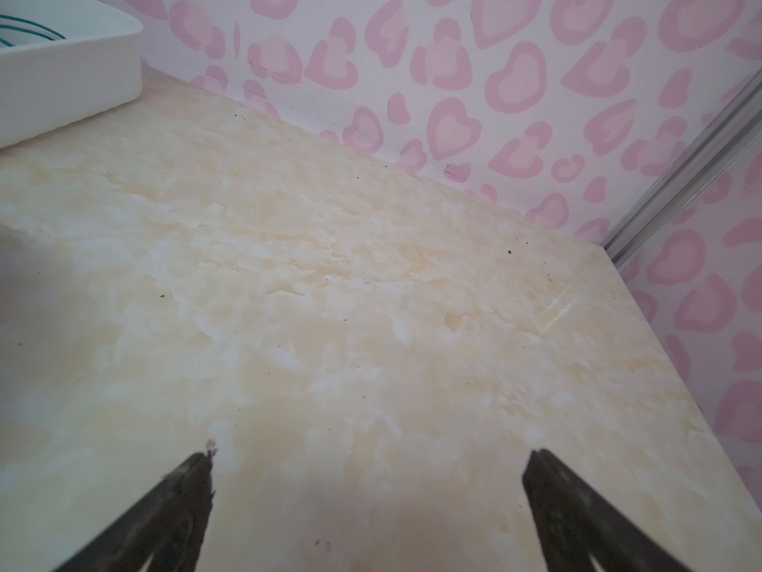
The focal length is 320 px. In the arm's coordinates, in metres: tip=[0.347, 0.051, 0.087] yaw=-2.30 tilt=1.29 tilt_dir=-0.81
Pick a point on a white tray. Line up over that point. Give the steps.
White tray: pixel (13, 99)
Where the gripper would land: (319, 537)
Offset right in the picture ≈ -0.257 m
Offset up in the picture ≈ 0.229 m
Picture right, in the arm's axes = (cos(yaw), sin(yaw)) = (cos(-2.30), sin(-2.30)) = (-0.666, -0.746)
Picture up, in the arm's axes = (-sin(yaw), cos(yaw)) = (0.746, -0.666)
Move = offset right × picture right + offset up × picture up = -0.257 × (-0.666, -0.746) + 0.229 × (0.746, -0.666) = (0.342, 0.039) m
Target = tip + move = (0.347, 0.051) + (0.342, 0.039) = (0.689, 0.090) m
Length of the move = √(0.342² + 0.039²) = 0.344 m
Lined up already (within 0.02 m)? 0.344 ≥ 0.02, so no
